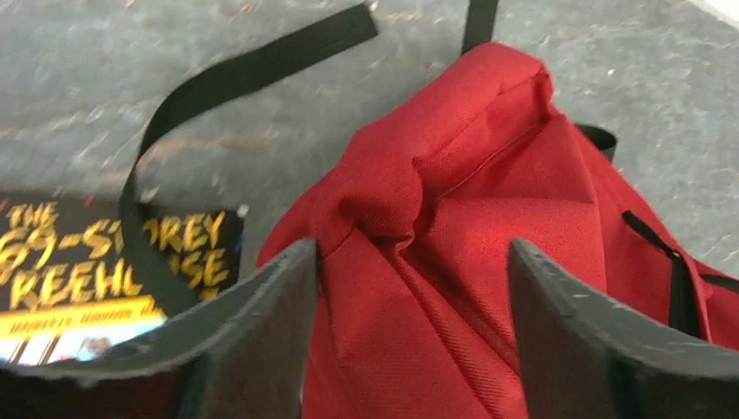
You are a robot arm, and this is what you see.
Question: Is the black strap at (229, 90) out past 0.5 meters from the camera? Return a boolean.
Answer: false

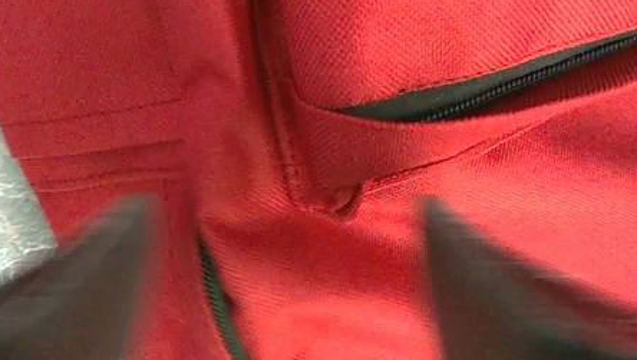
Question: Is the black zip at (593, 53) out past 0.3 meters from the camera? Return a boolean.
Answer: false

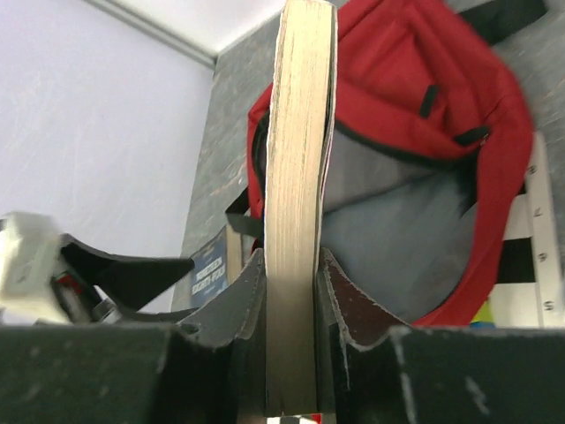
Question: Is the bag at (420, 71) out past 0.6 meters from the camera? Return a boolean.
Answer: false

